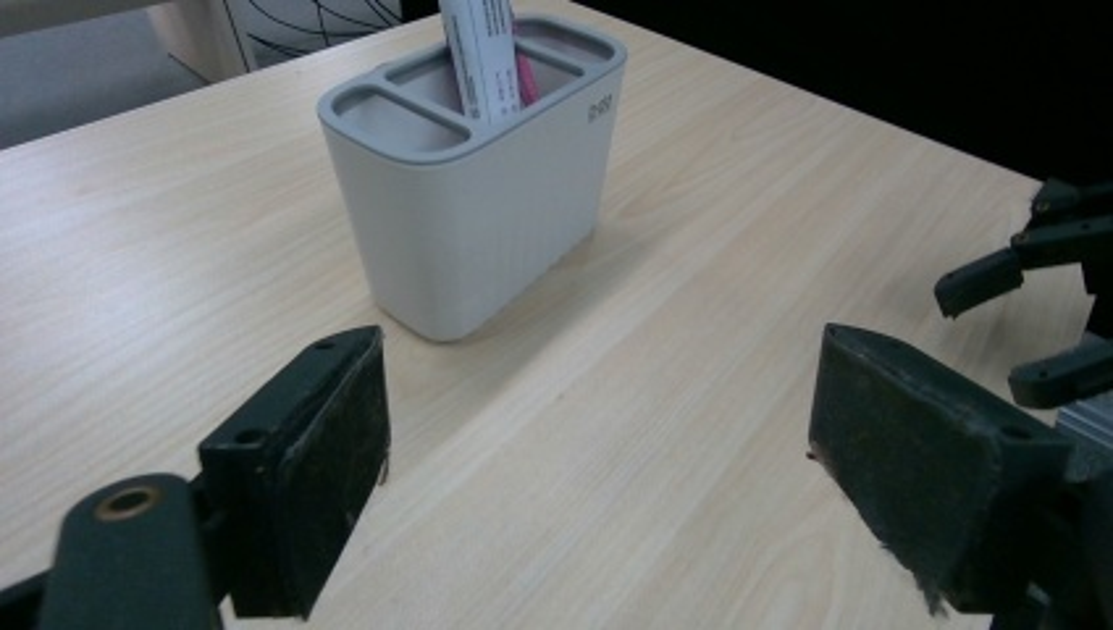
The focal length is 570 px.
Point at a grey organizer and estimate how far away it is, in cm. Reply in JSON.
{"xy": [465, 216], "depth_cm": 23.9}
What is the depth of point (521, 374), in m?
0.286
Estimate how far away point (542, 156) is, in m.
0.260
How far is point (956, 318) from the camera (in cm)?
31.2
